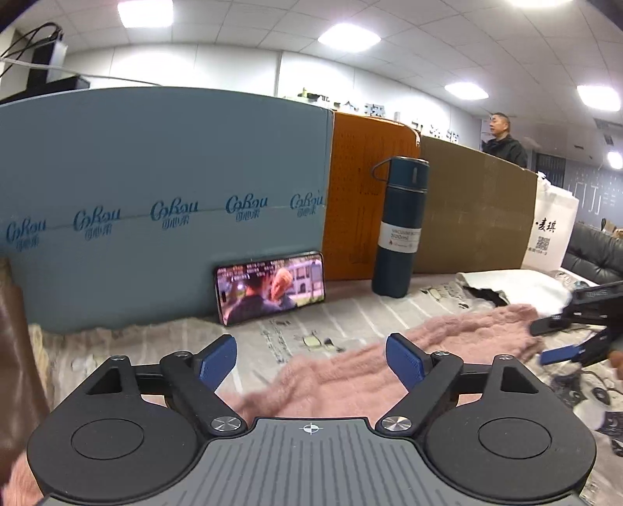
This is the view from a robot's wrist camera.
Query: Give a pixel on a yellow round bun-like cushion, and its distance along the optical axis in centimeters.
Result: I can't find the yellow round bun-like cushion in this picture.
Query: Estimate the distance from the camera to the phone. Roughly is fine.
Result: Depth: 36 centimetres.
Query: Give the pixel coordinates of the blue foam board.
Result: (155, 194)
Query: Where in the image can you see a white bag?
Result: (553, 233)
Query: In three-dimensional space, how far apart are pixel (226, 210) and pixel (539, 141)? Roughly is fine.
Result: Approximately 706 centimetres.
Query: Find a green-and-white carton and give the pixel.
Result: I can't tell, because I don't see any green-and-white carton.
